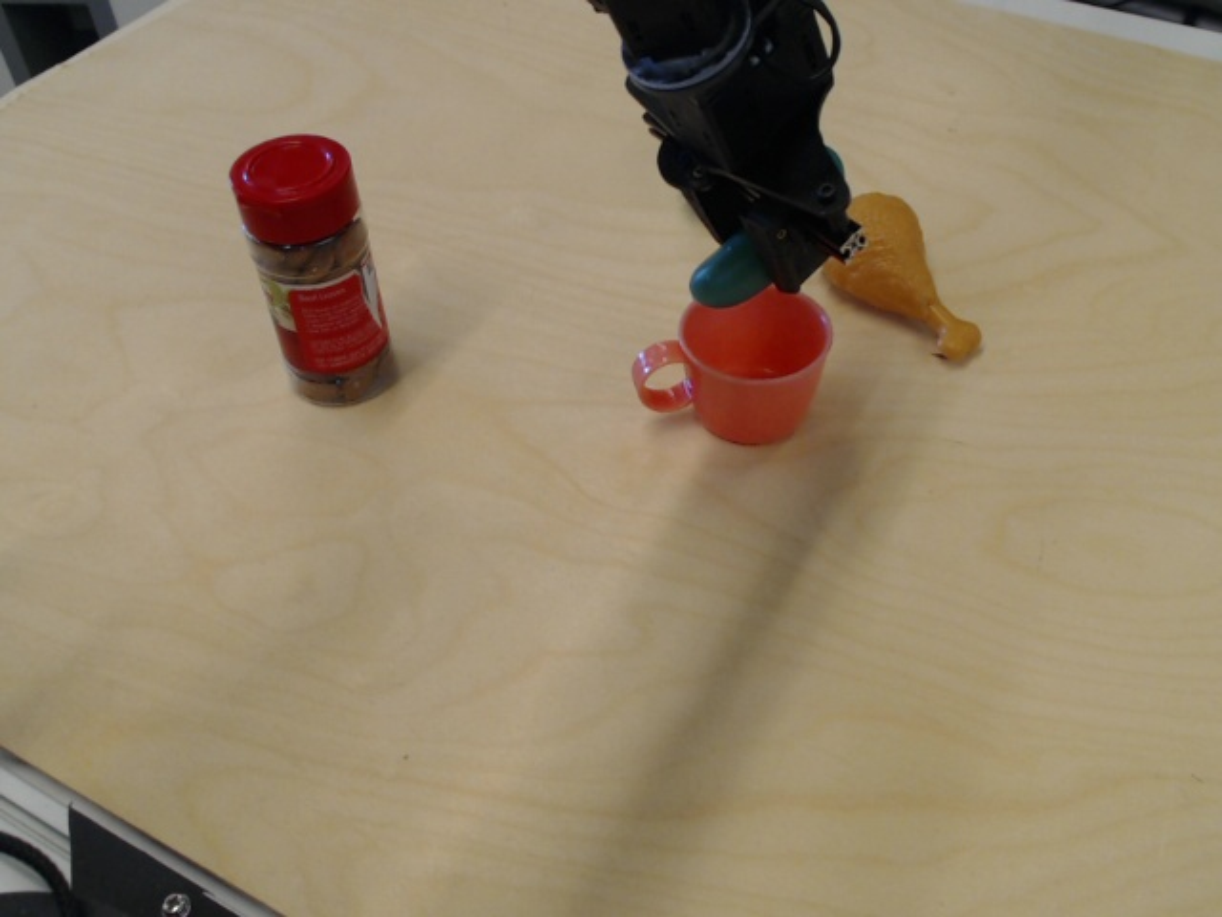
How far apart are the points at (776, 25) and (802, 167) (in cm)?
4.3
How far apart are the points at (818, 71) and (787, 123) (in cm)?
1.8
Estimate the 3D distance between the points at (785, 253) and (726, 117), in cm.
5.4
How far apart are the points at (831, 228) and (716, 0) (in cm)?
8.0
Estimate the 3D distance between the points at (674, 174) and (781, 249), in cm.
5.3
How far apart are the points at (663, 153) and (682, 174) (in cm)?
1.0
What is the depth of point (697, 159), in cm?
37.6
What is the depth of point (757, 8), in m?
0.335
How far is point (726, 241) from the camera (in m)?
0.438
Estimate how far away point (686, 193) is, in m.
0.417
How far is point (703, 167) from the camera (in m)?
0.377
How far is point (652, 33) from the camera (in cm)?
32.5
